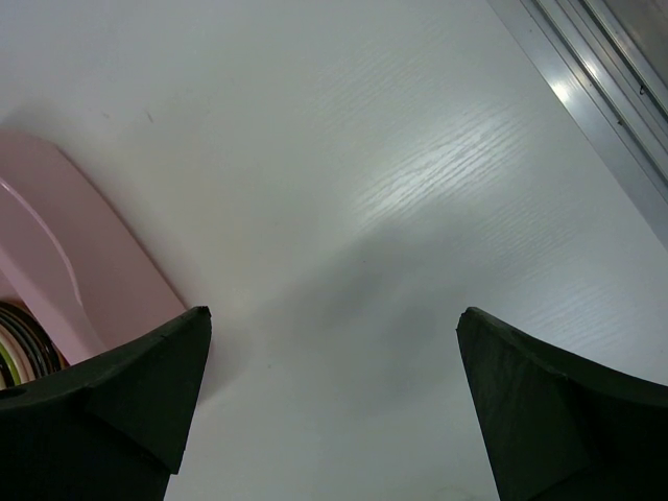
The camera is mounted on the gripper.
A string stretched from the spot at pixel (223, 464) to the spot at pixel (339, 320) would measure 184 mm.
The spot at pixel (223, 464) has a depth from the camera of 383 mm.
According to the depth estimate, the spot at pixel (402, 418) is 341 mm from the camera.
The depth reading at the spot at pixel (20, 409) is 62 mm.
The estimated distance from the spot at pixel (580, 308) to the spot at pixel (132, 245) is 365 mm.
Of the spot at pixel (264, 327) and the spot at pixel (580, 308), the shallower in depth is the spot at pixel (580, 308).
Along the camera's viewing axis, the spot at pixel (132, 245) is 353 mm out.
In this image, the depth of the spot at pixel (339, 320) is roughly 343 mm.
